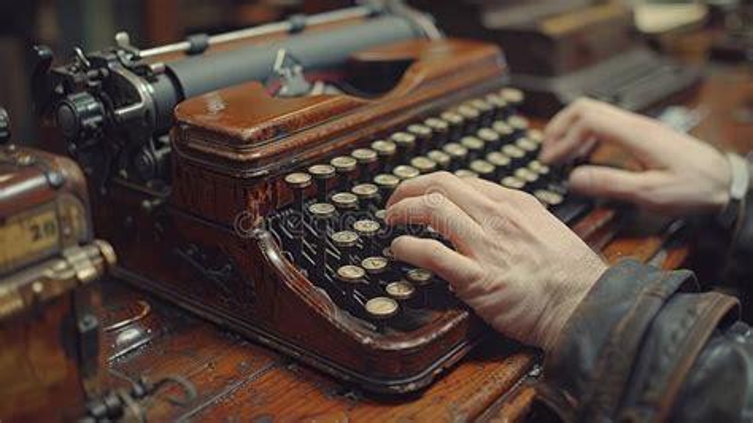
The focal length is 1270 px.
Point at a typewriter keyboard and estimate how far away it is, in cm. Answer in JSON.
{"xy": [366, 185], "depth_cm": 95.2}
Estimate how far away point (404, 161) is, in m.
1.016
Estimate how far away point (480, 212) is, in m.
0.878
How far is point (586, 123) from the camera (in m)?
1.103
